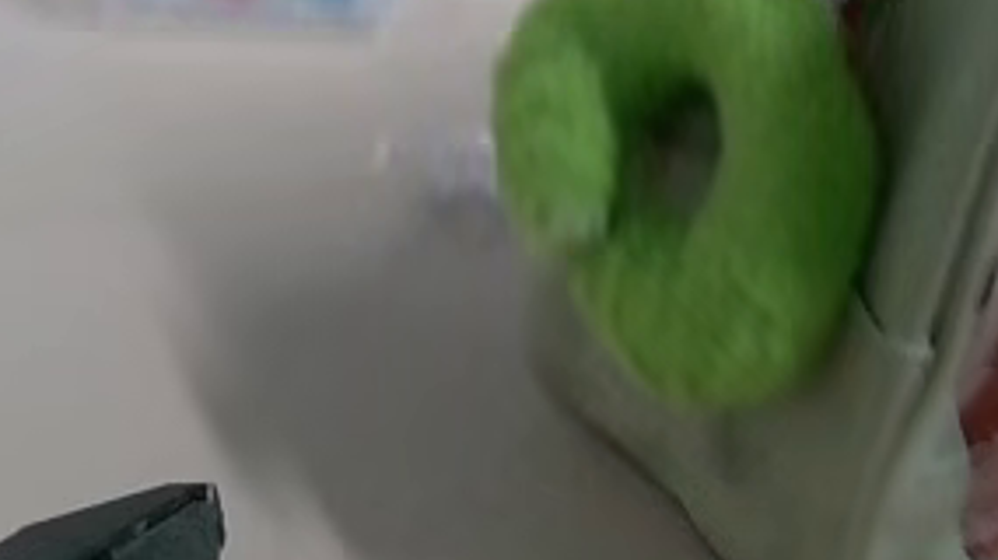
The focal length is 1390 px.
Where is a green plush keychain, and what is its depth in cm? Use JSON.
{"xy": [765, 267], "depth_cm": 19.1}
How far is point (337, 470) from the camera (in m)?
0.245
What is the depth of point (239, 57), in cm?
38.3
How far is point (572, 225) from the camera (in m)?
0.206
